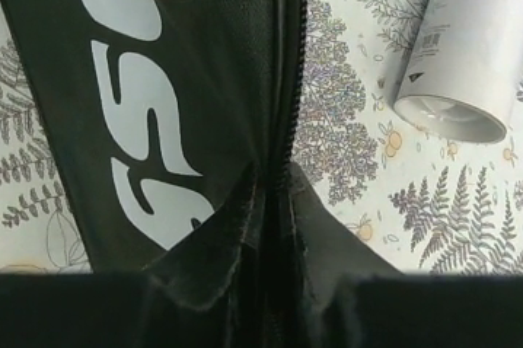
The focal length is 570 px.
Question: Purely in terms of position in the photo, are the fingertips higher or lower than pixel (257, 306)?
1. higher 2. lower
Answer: 1

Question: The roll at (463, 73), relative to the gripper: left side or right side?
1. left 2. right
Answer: 2

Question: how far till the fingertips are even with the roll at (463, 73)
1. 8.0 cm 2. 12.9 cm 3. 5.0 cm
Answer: 2

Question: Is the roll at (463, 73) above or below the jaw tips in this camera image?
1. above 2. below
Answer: 1

